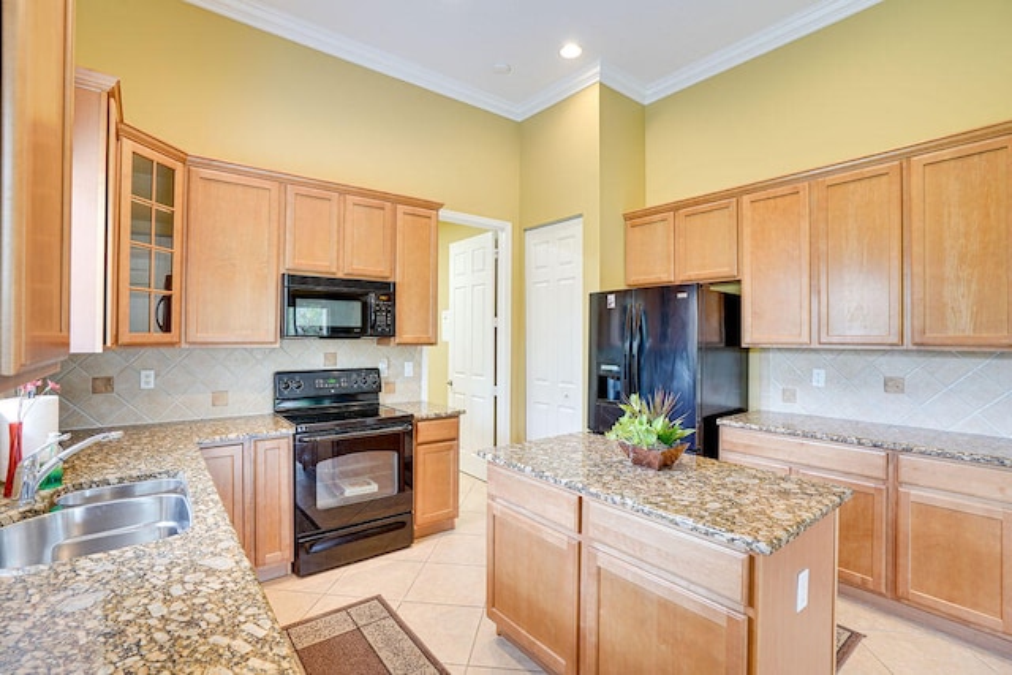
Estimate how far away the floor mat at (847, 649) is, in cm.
230.5
